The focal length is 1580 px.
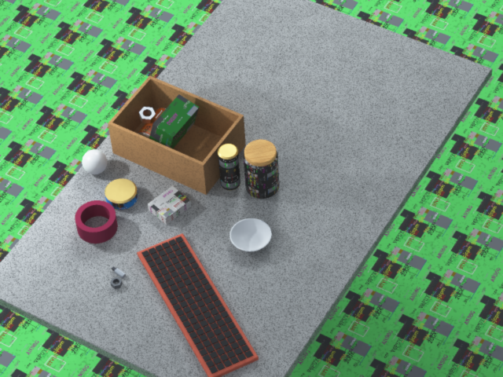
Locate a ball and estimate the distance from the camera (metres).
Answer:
[94, 162], 4.193 metres

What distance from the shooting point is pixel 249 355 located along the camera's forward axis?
3.831m

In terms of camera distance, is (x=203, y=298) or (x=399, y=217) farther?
(x=399, y=217)

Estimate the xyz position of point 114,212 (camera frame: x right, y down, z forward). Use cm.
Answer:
(-35.4, 6.2, 409.4)

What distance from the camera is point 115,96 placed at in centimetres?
538.3

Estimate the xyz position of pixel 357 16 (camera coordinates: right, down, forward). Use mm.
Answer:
(372, -608, 5581)

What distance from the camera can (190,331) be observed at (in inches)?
152.91

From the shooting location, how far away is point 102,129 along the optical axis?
529.1 cm

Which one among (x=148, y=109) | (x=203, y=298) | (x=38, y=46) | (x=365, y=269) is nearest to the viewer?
(x=203, y=298)

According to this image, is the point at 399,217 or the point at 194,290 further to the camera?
the point at 399,217

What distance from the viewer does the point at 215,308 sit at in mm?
3924

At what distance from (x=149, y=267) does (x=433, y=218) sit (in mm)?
1281

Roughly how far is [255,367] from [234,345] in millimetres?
73

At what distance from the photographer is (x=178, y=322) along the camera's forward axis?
3.906m

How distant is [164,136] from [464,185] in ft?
4.242

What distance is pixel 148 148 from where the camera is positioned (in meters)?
4.176

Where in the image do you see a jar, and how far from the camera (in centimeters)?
(261, 169), 406.4 centimeters

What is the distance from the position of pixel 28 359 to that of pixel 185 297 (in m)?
0.942

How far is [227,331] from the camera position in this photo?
12.739 ft
